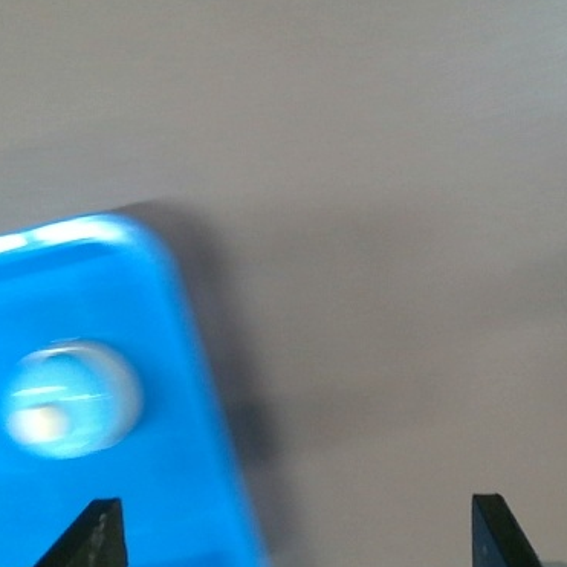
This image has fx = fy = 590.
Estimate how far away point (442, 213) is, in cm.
29.4
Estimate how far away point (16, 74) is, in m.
0.302
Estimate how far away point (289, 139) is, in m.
0.294
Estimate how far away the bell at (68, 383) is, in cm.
31.4
